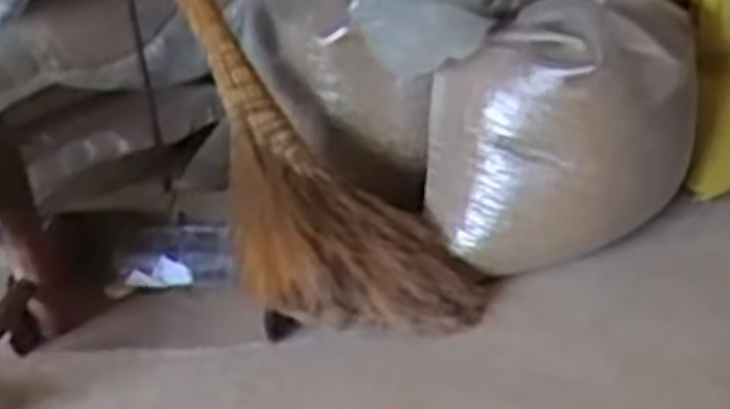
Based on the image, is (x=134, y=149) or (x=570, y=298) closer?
(x=570, y=298)

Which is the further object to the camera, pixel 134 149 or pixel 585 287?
pixel 134 149

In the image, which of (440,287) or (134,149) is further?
(134,149)

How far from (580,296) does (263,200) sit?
0.448 m

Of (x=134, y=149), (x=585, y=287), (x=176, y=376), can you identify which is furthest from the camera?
(x=134, y=149)

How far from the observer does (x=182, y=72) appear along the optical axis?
5.657 ft

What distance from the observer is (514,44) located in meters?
1.445

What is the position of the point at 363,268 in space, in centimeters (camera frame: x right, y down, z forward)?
(-0.1, 8.1, 143.0)

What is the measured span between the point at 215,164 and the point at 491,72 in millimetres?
579

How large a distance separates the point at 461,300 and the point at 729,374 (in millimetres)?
354

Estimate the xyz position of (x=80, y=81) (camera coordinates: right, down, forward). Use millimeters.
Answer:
(-398, -171, 1701)

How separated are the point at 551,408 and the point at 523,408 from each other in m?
0.035

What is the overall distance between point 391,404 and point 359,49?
1.628 feet

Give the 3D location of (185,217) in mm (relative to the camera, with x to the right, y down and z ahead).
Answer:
(-248, 21, 1649)

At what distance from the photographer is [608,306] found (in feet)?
5.041

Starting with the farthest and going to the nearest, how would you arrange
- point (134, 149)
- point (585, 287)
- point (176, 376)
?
point (134, 149) > point (585, 287) > point (176, 376)

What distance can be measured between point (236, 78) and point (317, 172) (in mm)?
156

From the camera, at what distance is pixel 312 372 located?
135.9 cm

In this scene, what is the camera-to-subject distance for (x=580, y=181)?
59.22 inches

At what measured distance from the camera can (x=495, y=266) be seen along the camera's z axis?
1533 millimetres

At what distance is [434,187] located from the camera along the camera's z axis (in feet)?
4.889

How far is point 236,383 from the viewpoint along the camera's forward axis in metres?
1.362

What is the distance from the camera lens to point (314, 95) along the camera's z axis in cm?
161.5
